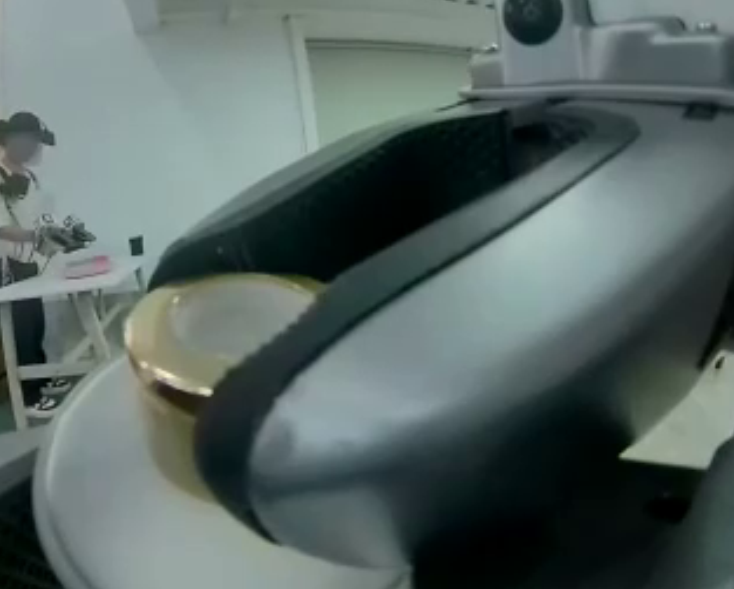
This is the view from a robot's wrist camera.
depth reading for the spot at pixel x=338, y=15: 2.30 m
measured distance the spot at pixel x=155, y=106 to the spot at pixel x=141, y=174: 0.51 m
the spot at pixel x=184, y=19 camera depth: 1.85 m
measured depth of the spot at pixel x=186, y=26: 1.88 m
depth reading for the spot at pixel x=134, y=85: 1.81 m
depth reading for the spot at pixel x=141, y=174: 1.98 m
